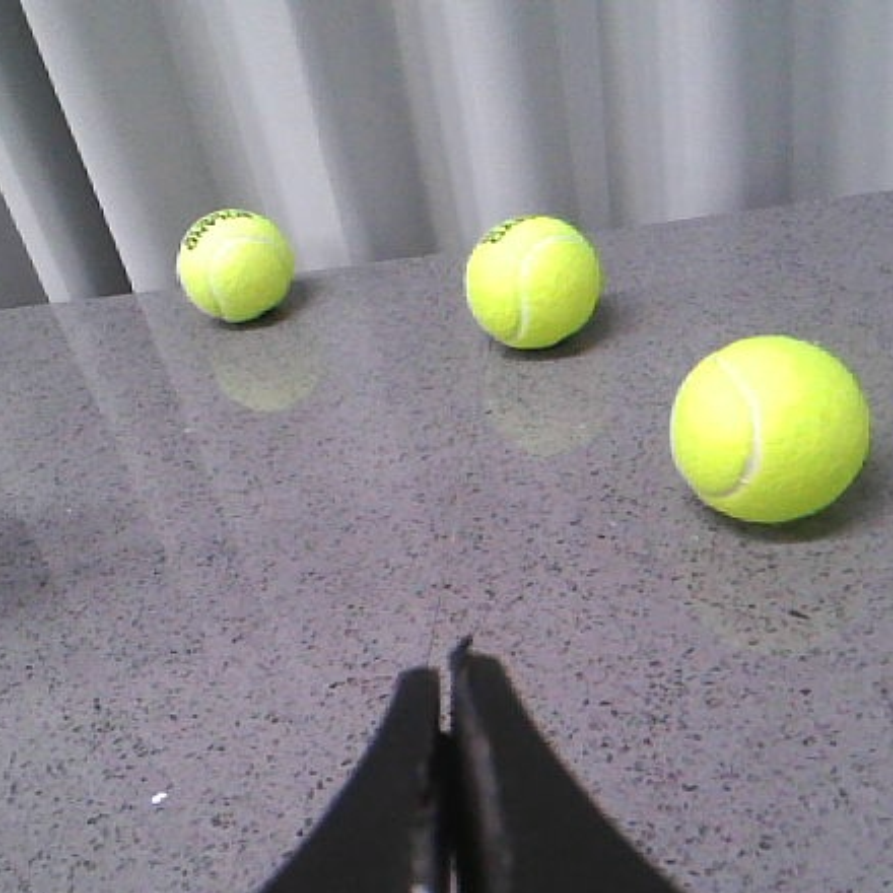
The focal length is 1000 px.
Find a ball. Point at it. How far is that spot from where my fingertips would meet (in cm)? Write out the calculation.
Where the fingertips would meet: pixel (459, 738), depth ≈ 11.7 cm
Ball: pixel (772, 410), depth ≈ 33.4 cm
Forward = object depth - fingertip depth = 33.4 - 11.7 = 21.7 cm
Right of the fingertips ≈ 10.9 cm
Down from the fingertips ≈ -4.9 cm
Distance = √(forward² + right² + down²) = √(21.7² + 10.9² + (-4.9)²) = 24.8 cm
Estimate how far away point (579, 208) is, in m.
0.666
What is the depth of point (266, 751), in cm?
32.2
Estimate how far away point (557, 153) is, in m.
0.642
